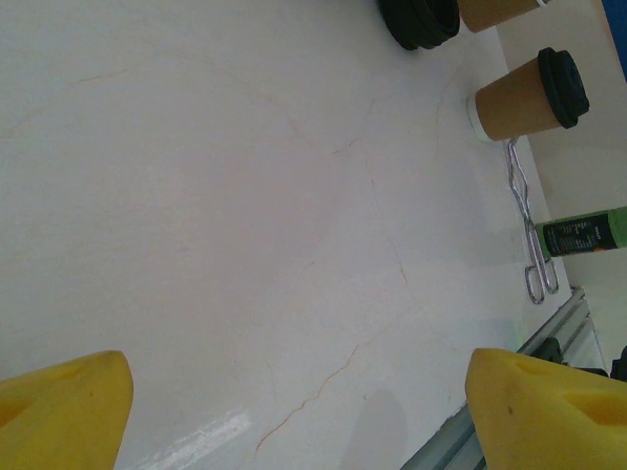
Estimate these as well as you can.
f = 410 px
If the gripper slid straight sideways into the cup, which side of the cup, as the camera sees it, would take the hit, left or right? left
Which border of the frame, left or right, lies furthest from the cup? left
In a left-right mirrored copy of this photo, which side shows the black lid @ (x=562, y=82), right or left? left
